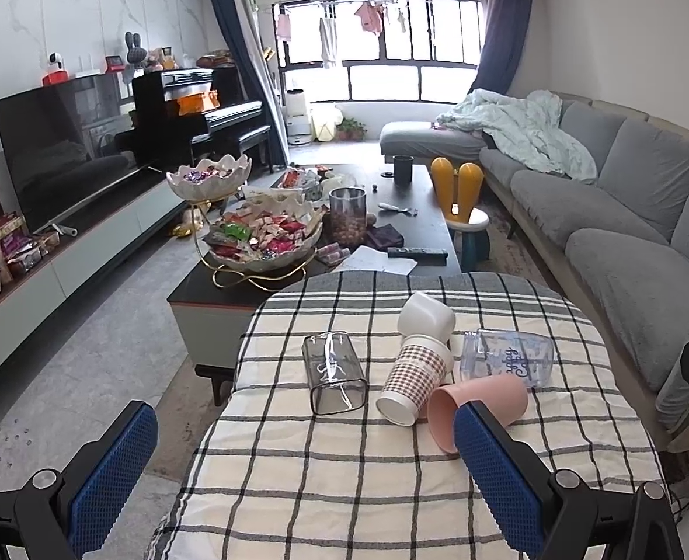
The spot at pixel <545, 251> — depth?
It's about 138.7 centimetres away.
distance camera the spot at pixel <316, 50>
387.1 centimetres or so.
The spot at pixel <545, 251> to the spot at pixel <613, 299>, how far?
Estimated: 60.3 centimetres.
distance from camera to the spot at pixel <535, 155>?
Depth: 182.1 centimetres.
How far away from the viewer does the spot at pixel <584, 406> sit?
38.7 centimetres, roughly.
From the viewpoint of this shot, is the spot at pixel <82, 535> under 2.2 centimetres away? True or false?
False.
